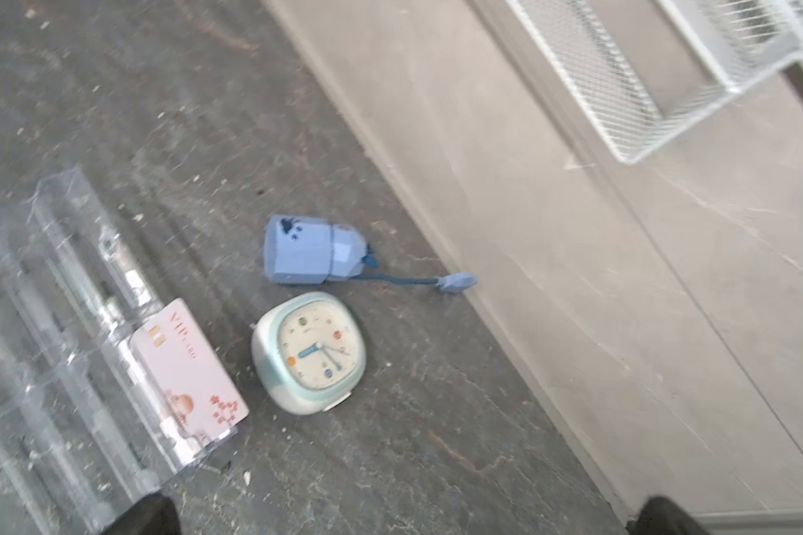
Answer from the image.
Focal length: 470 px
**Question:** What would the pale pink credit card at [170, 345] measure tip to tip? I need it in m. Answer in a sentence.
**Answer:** The longest visible dimension of the pale pink credit card at [170, 345] is 0.087 metres.

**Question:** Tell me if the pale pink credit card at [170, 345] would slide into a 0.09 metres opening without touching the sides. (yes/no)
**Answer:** yes

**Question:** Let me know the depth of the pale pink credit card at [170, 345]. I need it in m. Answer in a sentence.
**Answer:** The distance from the camera to the pale pink credit card at [170, 345] is 0.312 metres.

